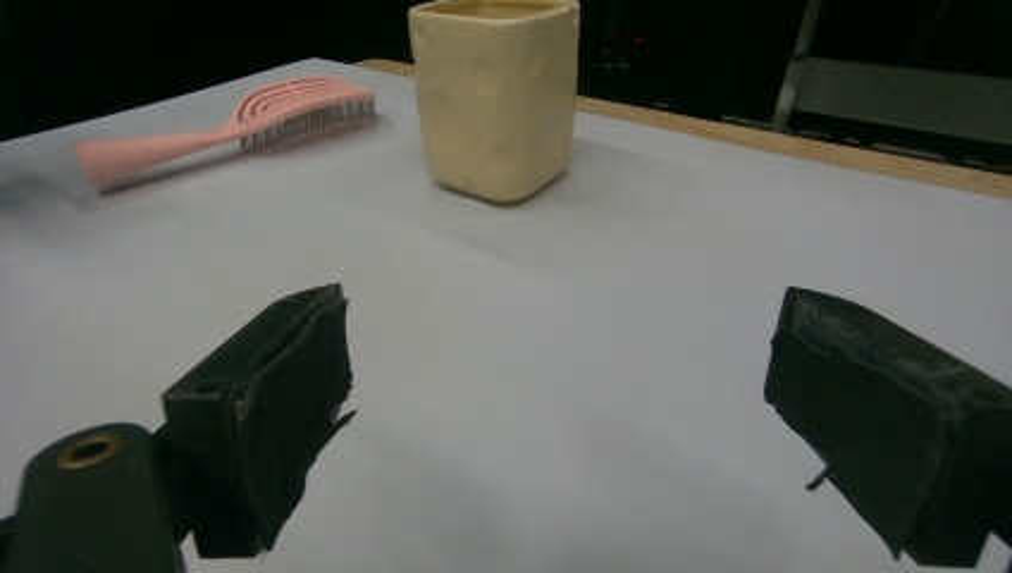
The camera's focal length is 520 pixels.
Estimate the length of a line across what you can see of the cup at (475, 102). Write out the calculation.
True span ≈ 9.8 cm
Edge pixels: (418, 102), (576, 102)
Span in pixels = 576 − 418 = 158 px
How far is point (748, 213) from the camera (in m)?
0.32
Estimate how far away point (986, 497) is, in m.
0.06
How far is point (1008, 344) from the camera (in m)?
0.23
